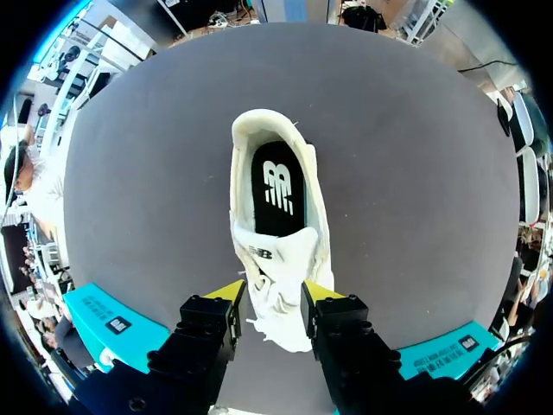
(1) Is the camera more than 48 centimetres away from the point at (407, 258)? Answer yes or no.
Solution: no
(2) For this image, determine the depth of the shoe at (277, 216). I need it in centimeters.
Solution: 20.0
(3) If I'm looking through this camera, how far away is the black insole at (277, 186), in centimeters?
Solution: 19.5
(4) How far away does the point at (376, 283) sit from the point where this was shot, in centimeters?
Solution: 22.4
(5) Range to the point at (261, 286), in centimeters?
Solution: 15.0
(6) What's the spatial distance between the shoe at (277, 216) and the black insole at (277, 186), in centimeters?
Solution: 3.3
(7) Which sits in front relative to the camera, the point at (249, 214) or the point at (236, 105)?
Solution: point at (249, 214)
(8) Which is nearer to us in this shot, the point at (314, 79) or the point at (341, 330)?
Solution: point at (341, 330)
